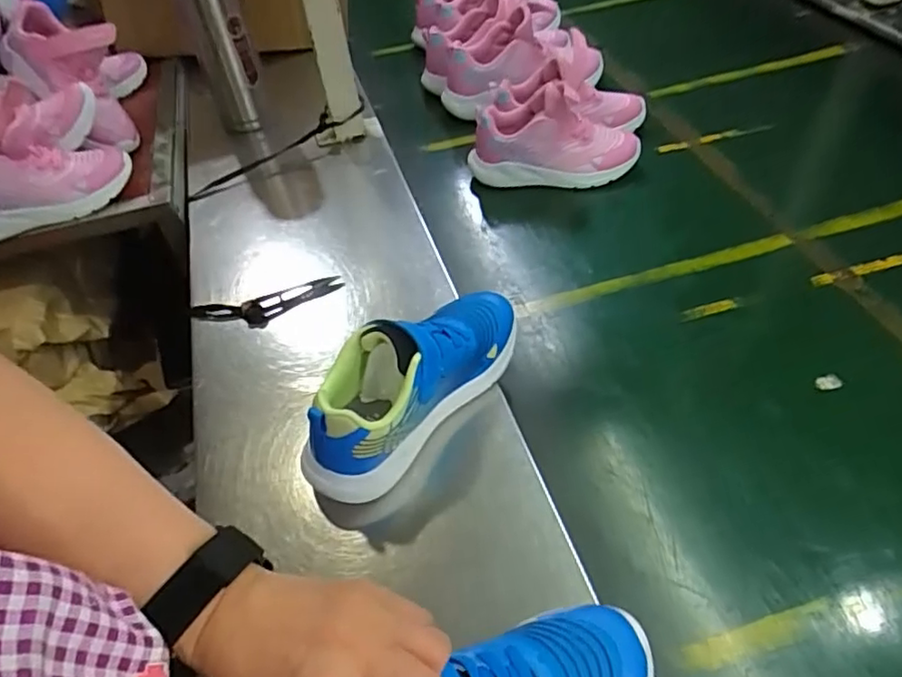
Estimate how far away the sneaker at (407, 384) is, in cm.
50.4
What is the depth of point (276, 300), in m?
0.630
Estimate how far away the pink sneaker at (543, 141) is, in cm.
76.2
